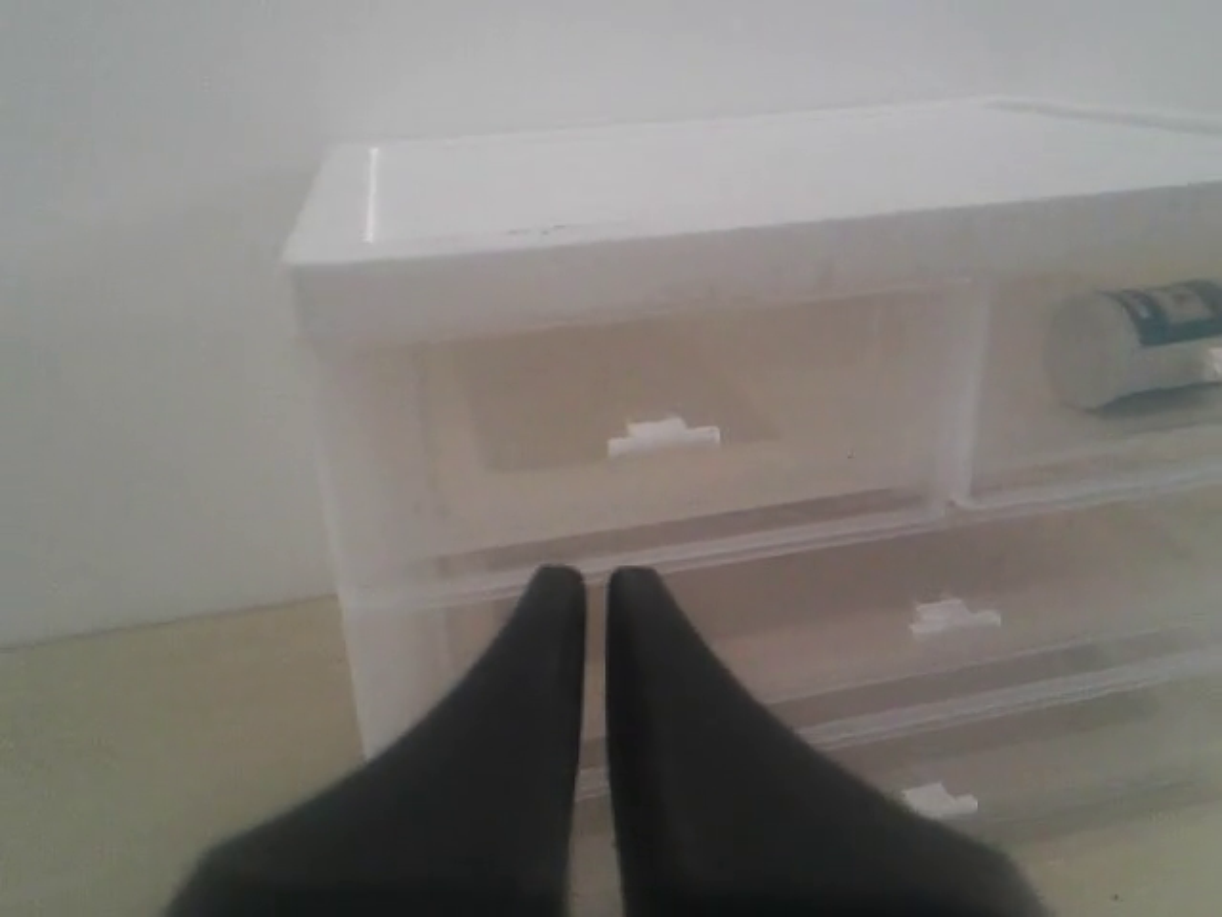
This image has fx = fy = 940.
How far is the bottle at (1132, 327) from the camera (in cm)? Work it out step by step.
Physical size ~ 3.3 cm
Edge pixels: (1128, 288), (1141, 392)
Size in the image = sqrt((1141 - 1128)**2 + (392 - 288)**2) = 105 px
Depth = focal length * physical size / size in the image = 940 * 3.3 / 105 = 29.5 cm
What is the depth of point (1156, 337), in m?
0.295
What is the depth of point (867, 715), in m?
0.306
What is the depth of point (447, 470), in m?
0.252
